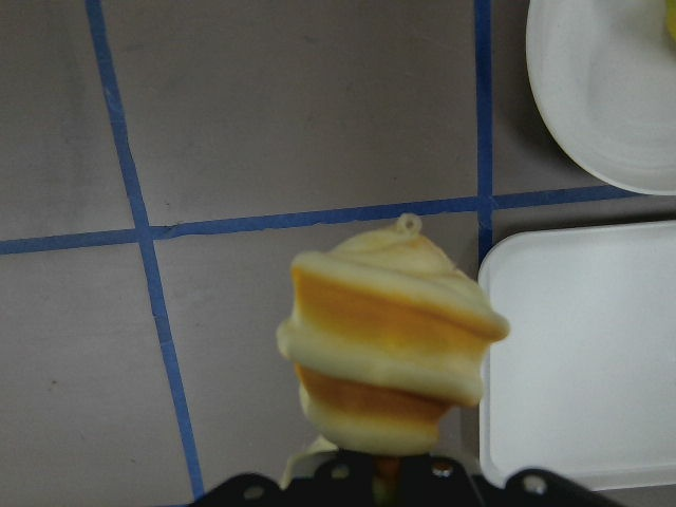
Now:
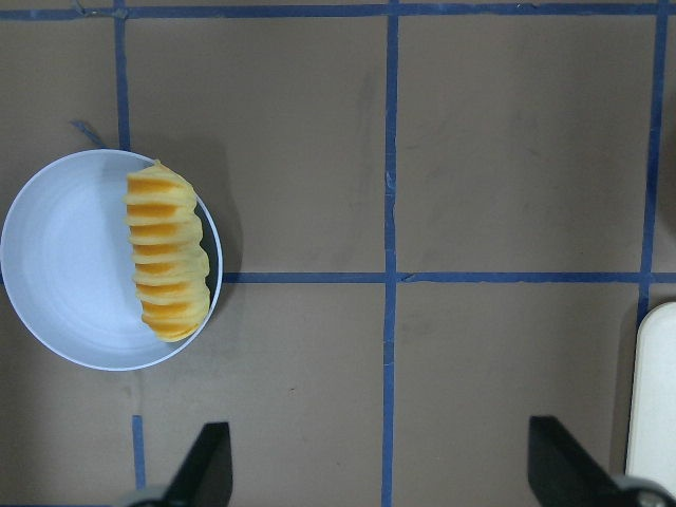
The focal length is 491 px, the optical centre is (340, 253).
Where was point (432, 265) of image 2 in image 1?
[196, 213]
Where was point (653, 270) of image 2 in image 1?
[495, 193]
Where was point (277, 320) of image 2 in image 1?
[10, 302]
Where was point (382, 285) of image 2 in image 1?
[136, 246]
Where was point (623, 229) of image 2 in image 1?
[449, 139]
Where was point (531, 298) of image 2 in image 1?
[336, 244]
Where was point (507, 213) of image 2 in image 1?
[285, 132]
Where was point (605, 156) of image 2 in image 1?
[413, 35]
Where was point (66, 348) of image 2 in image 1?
out of view
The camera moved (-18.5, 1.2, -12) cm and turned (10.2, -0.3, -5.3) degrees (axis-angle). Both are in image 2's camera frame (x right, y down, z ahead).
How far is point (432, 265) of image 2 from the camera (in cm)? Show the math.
In image 1: (196, 213)
Lens distortion: small
Without the rotation = (196, 213) rotated by (-10.2, 0.3, 5.3) degrees = (199, 287)
Shift in x = 199 - 432 = -233 px
Pixels from centre = 199 - 340 = -141 px
Depth = (focal length × move right - pixels from centre × move ahead) / shift = (491 × (-18.5) - (-141) × (-12)) / (-233) = (-9083.5 - 1692) / (-233) = -10775.5 / (-233) = 46.2 cm
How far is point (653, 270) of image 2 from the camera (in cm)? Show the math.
In image 1: (495, 193)
Lens distortion: small
Without the rotation = (495, 193) rotated by (-10.2, 0.3, 5.3) degrees = (498, 295)
Shift in x = 498 - 653 = -155 px
Pixels from centre = 498 - 340 = 158 px
Depth = (focal length × move right - pixels from centre × move ahead) / shift = (491 × (-18.5) - 158 × (-12)) / (-155) = (-9083.5 - (-1896)) / (-155) = -7187.5 / (-155) = 46.4 cm
